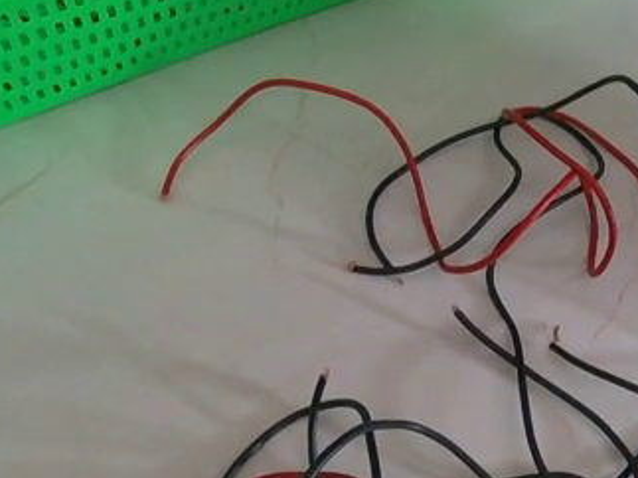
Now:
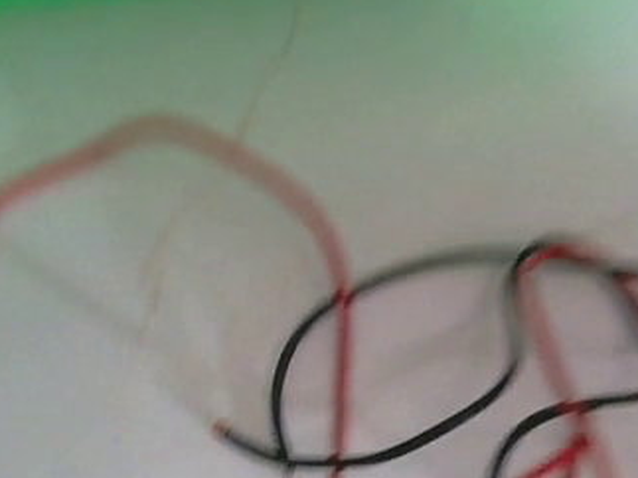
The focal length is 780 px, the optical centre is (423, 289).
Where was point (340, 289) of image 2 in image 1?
[392, 170]
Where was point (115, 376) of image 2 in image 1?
[272, 248]
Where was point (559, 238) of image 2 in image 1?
[520, 109]
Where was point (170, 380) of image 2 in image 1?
[306, 242]
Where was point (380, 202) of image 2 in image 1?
[400, 120]
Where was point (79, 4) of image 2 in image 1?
[184, 69]
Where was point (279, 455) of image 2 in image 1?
[386, 268]
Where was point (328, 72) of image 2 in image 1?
[343, 63]
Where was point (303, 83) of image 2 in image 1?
[330, 73]
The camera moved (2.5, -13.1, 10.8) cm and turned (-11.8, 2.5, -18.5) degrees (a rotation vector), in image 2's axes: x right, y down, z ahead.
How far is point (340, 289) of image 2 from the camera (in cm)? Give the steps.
In image 1: (392, 170)
Lens distortion: small
Corrected for the turn = (392, 170) rotated by (11.8, -2.5, 18.5) degrees = (424, -9)
Shift in y = -9 - 289 = -298 px
Pixels from centre = -9 - 289 = -298 px
Depth = (focal length * move down - pixels from centre * move ahead) / shift = (780 * (-13.1) - (-298) * 10.8) / (-298) = (-10218 - (-3218.4)) / (-298) = -6999.6 / (-298) = 23.5 cm
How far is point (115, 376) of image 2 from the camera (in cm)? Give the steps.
In image 1: (272, 248)
Lens distortion: small
Corrected for the turn = (272, 248) rotated by (11.8, -2.5, 18.5) degrees = (279, 30)
Shift in y = 30 - 376 = -346 px
Pixels from centre = 30 - 289 = -259 px
Depth = (focal length * move down - pixels from centre * move ahead) / shift = (780 * (-13.1) - (-259) * 10.8) / (-346) = (-10218 - (-2797.2)) / (-346) = -7420.8 / (-346) = 21.4 cm
